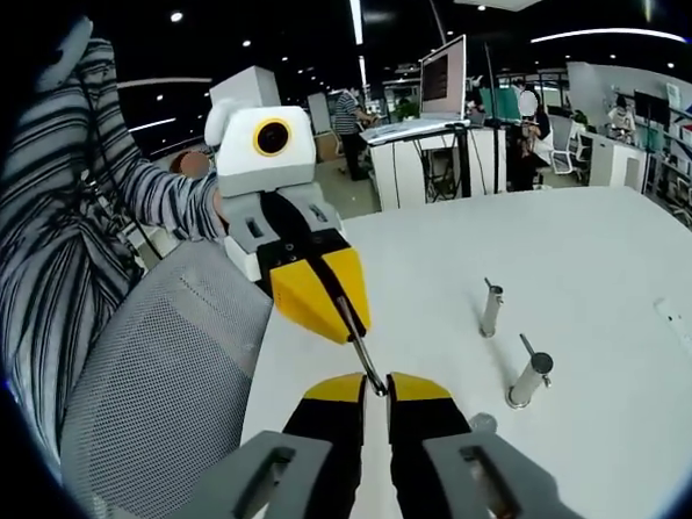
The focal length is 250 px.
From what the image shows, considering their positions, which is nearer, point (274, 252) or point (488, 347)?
point (274, 252)

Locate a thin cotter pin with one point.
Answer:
(360, 347)

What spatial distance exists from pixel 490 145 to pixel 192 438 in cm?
216.8

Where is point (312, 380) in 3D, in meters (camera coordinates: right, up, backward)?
(-0.036, -0.126, -0.235)

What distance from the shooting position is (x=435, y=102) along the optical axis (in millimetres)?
598

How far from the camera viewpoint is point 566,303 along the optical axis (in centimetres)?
21.3

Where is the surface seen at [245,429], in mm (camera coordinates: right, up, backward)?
(-107, -173, -194)

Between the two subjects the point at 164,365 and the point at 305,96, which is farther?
the point at 305,96

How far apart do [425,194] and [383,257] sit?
1889 millimetres

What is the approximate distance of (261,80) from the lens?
302.0 centimetres

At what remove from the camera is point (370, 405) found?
0.198m

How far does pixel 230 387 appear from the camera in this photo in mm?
245

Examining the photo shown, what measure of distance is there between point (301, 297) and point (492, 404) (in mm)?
192

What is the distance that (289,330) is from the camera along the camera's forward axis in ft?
1.000

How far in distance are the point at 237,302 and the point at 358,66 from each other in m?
5.009

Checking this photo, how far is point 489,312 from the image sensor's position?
205 mm

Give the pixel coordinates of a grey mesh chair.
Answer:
(152, 388)

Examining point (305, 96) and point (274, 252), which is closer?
point (274, 252)

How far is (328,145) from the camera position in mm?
4362
